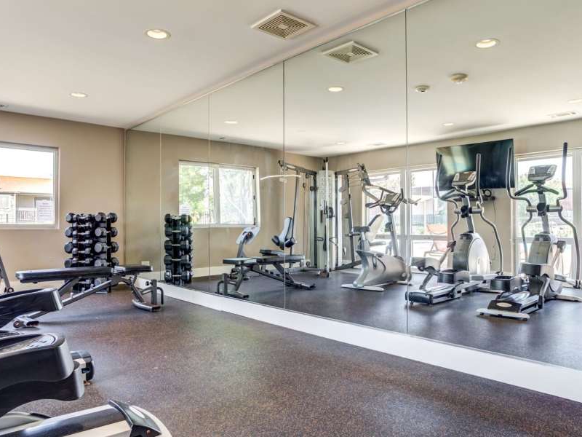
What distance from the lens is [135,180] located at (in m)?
7.02

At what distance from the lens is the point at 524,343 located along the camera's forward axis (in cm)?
280

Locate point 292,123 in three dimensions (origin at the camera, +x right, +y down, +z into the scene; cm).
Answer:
(2, -97, 431)

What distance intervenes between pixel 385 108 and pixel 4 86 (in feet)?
14.8

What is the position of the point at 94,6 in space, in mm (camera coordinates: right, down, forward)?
(-1483, -1604, 3206)

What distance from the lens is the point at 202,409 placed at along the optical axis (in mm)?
2298

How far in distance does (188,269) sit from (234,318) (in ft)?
5.23

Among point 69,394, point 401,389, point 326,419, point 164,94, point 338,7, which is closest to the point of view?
point 69,394

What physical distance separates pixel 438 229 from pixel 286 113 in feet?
6.69

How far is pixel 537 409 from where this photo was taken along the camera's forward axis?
224 centimetres

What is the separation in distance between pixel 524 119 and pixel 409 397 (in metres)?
1.86

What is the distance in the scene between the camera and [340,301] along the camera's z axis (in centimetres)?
389

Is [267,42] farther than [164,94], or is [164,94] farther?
[164,94]

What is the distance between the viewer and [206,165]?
5539 millimetres

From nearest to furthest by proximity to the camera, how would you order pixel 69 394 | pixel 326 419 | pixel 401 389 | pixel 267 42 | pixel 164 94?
1. pixel 69 394
2. pixel 326 419
3. pixel 401 389
4. pixel 267 42
5. pixel 164 94

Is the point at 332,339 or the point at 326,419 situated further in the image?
the point at 332,339

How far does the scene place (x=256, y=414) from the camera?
2.23 m

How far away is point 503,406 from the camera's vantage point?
89.9 inches

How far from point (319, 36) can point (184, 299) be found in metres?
3.80

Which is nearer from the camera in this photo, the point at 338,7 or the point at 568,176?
the point at 568,176

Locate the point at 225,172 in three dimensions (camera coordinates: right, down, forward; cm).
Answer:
(-80, -56, 518)

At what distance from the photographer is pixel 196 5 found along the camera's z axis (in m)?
3.19

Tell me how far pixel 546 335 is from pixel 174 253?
482 cm
